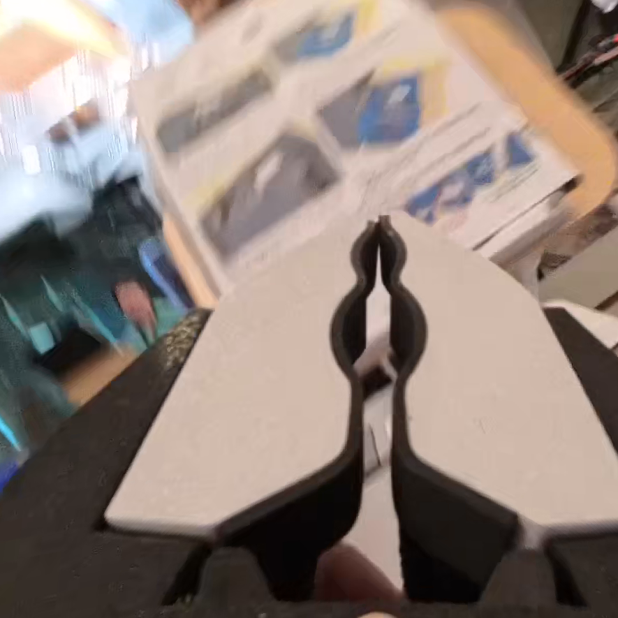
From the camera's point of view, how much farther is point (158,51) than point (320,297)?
4277 mm.
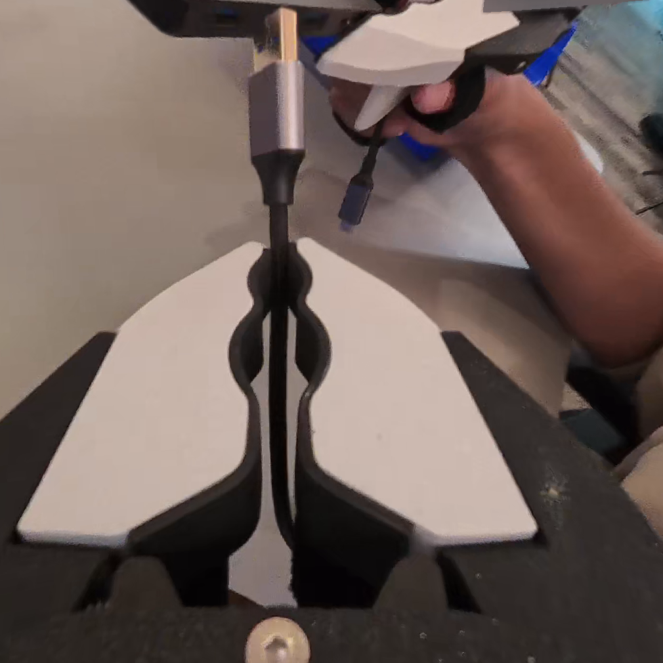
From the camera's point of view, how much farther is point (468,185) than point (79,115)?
190 mm.
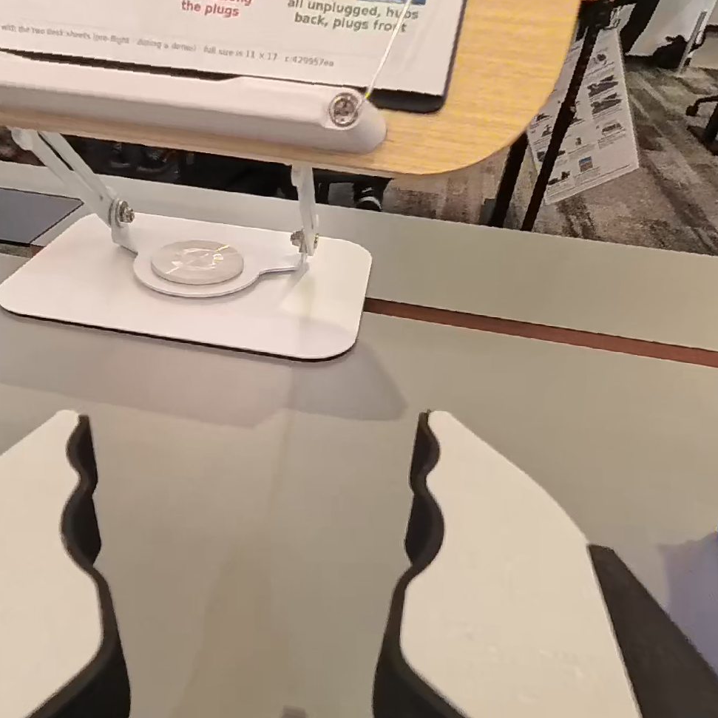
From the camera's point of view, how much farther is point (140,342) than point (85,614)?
267 mm.
